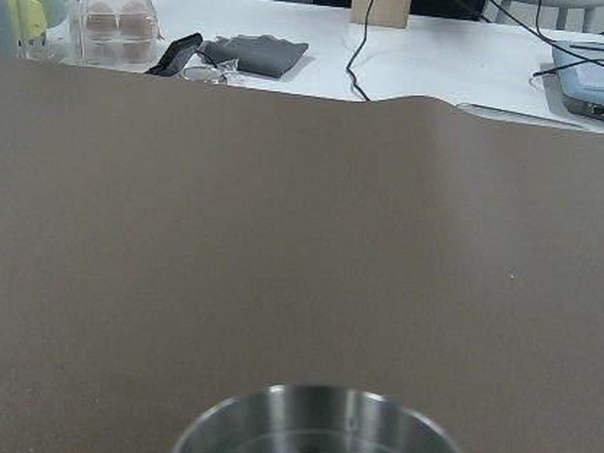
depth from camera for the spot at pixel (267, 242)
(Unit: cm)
36.9 cm

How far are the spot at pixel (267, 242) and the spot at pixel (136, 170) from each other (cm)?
11.2 cm

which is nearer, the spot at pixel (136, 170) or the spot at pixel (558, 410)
the spot at pixel (558, 410)

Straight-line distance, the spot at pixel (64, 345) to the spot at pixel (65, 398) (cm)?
3.1 cm

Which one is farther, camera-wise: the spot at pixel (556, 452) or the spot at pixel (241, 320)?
the spot at pixel (241, 320)

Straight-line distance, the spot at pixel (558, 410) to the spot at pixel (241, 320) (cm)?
13.9 cm

